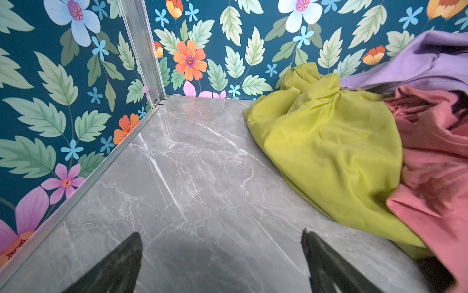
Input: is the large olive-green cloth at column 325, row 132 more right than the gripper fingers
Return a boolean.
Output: true
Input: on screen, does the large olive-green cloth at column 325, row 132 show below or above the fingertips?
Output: Above.
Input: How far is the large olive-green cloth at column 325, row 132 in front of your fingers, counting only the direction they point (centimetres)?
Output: Approx. 15.6 centimetres.
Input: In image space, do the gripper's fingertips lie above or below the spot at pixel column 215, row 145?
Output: Below.
